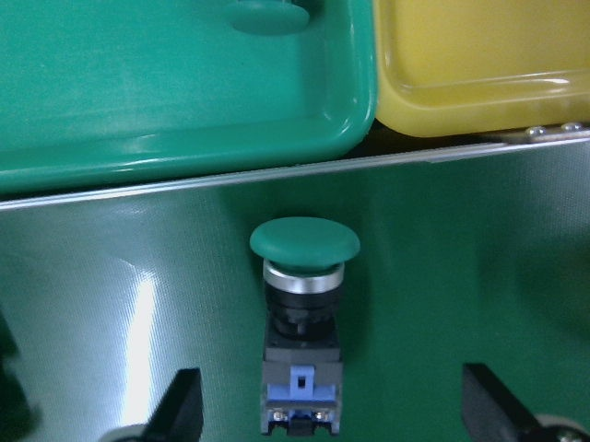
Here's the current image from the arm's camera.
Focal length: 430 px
<question>Measure longest side of the green-capped button at 301,243.</question>
<answer>4.2 cm.</answer>
<question>Tell me the distance from the camera to the green-capped button at 301,243.</question>
<answer>15.8 cm.</answer>
